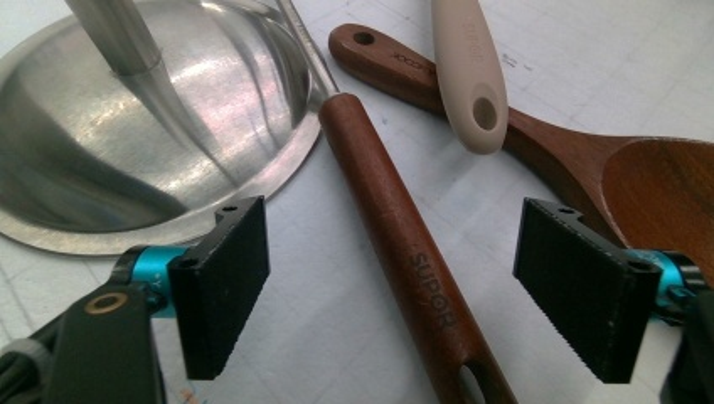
How much depth separates the surface at column 571, row 308 from the wooden spoon seen at column 649, row 177? I need it in centimetres. Leave out the unit.
Answer:
5.6
How much depth separates the brown wooden handle seen at column 396, row 244 from the surface at column 287, row 207? I need it in centimetres. Leave out the unit.
Answer:
2.4
So how far away from us is the surface at column 241, row 191 in this picture? I need it in centimetres. Leave out the unit.
Answer:
13.4
Give me the range from the camera to the surface at column 536, row 125. I need it in centimetres. Leave out the unit.
Answer:
13.7
Is the surface at column 15, row 192 more distant from the camera than 30cm?
Answer:
No
Give an estimate of the distance between the surface at column 536, row 125 and the wooden spoon seen at column 649, row 177. I need it in centimetres. Leave out the unit.
Answer:
4.3
i need the depth for the surface at column 359, row 199
I need it in centimetres. Leave out the unit.
Answer:
12.0
The surface at column 287, row 207 from the surface at column 359, row 199, distance? I need it in centimetres. Leave out the unit.
Answer:
3.0
